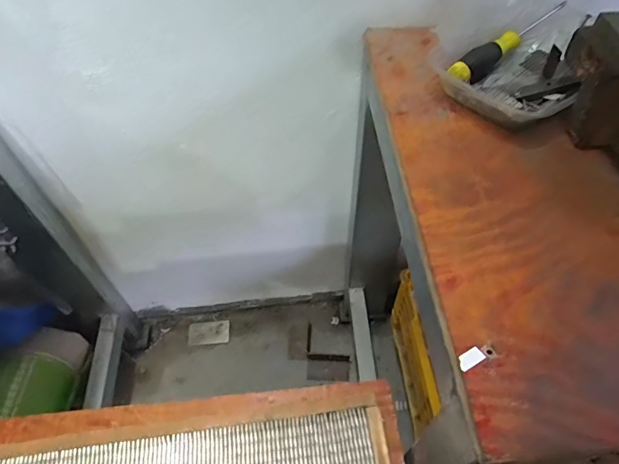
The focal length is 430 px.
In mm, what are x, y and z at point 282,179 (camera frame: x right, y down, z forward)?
(-47, -92, 766)

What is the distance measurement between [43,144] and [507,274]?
0.663 m

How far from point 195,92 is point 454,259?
48.2 cm

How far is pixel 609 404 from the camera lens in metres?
0.274

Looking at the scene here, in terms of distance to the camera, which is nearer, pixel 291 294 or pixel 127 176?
pixel 127 176

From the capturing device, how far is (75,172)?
2.336 ft

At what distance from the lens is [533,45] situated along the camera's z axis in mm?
482

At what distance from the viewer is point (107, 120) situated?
2.108 ft

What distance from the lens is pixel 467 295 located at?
31.9cm

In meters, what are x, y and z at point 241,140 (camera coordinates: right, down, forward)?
(-0.110, -0.149, 0.710)

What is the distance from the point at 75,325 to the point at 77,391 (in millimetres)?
141

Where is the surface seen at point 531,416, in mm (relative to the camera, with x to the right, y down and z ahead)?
(141, 117, 271)

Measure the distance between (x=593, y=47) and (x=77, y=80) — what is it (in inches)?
23.47

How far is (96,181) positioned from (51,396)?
42.1cm

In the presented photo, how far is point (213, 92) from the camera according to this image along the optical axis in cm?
66.0

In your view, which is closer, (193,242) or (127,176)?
(127,176)

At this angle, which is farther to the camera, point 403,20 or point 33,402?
point 33,402

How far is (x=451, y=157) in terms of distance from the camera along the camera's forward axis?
0.423 meters

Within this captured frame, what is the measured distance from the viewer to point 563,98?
41.8 centimetres

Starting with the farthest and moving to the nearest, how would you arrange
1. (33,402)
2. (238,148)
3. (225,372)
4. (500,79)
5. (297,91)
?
(225,372) → (33,402) → (238,148) → (297,91) → (500,79)

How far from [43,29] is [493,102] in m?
0.519

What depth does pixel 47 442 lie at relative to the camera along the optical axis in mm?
435

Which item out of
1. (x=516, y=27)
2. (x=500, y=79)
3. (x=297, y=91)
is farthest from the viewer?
(x=297, y=91)
